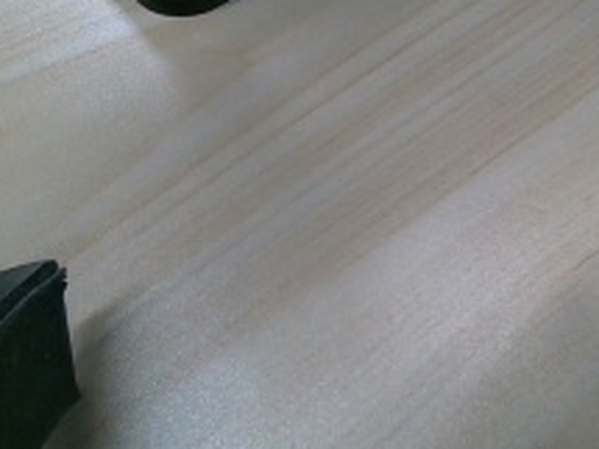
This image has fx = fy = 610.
(1) Does the surface at (430,294) sit beyond the 4 centimeters mark from the camera?
Solution: yes
(2) Assess if the surface at (121,327) is at a larger distance from the camera than the surface at (112,43).
Solution: no
(3) How far back from the lens is the surface at (449,227), in centimetres?
Solution: 11 centimeters
(4) Please compute the straight-line distance between the surface at (143,416) and the surface at (112,43). Measure in centimetres.
Solution: 8 centimeters
(5) What is the Euclidean distance between the surface at (165,96) and the surface at (316,129), in centimetres?
Solution: 3 centimeters
(6) Along the viewing direction, how far away is the surface at (316,129), in centimetres?
Solution: 12 centimeters
